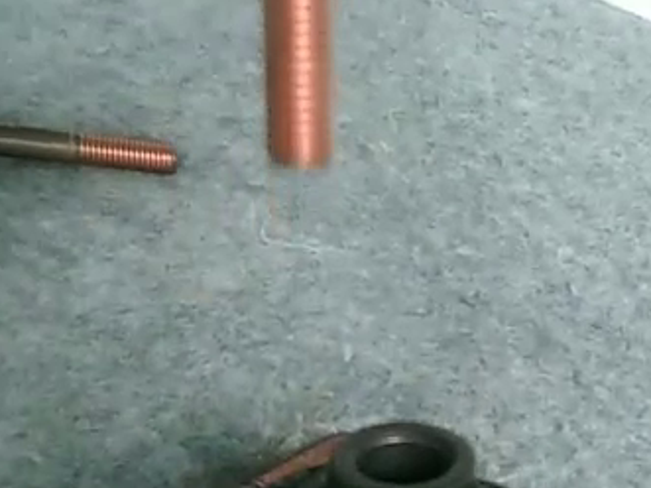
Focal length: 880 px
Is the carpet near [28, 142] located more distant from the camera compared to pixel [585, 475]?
Yes.
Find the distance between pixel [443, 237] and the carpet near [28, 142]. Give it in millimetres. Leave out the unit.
123
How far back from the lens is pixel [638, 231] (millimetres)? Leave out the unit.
291
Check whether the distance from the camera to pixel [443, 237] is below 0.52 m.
Yes.
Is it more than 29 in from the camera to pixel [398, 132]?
No.
